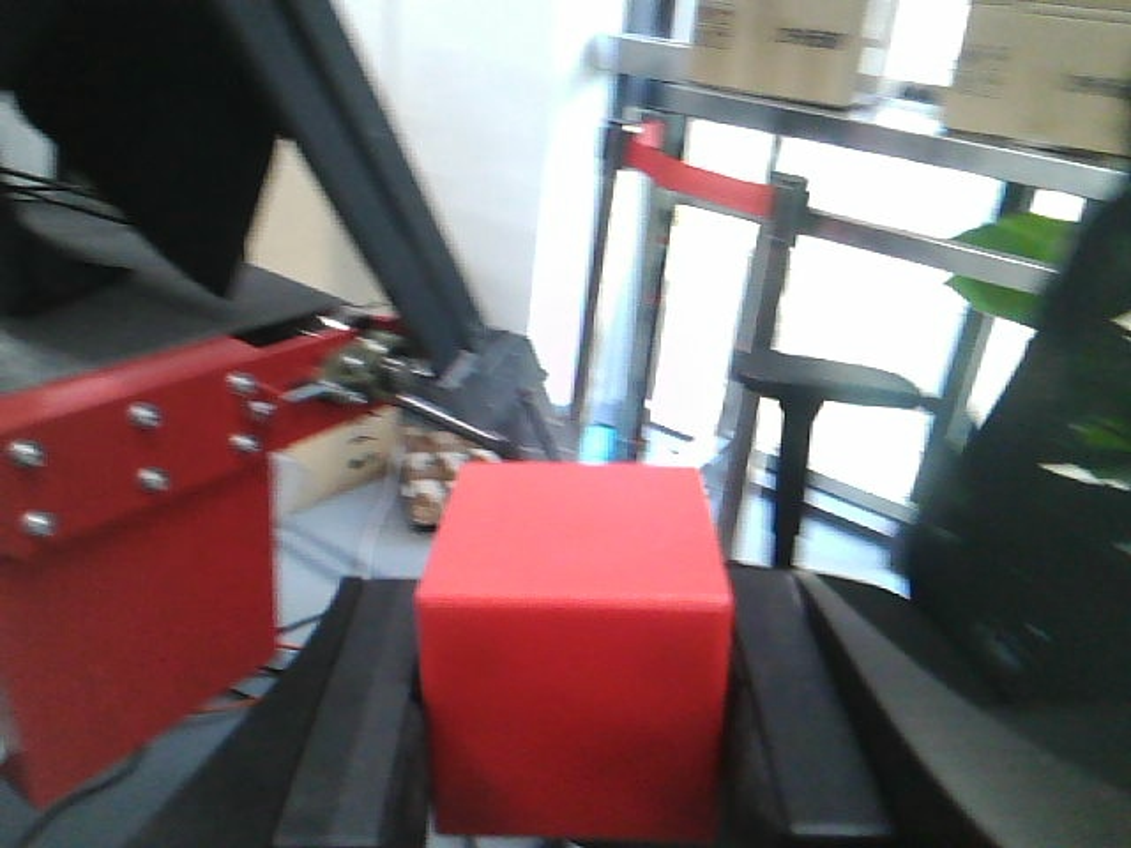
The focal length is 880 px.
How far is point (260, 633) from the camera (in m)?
0.859
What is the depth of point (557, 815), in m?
0.093
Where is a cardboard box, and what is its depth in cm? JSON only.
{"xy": [815, 52], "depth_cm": 131.2}
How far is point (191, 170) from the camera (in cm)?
68.4
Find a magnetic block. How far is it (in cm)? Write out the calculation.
Location: (575, 608)
Endpoints: (421, 645), (728, 655)
Span in pixels = √((728 − 421)² + (655 − 645)²) = 307 px
Real span ≈ 3.0 cm
Distance from the camera = focal length × real span / span in pixels = 880 × 3.0 / 307 = 8.6 cm
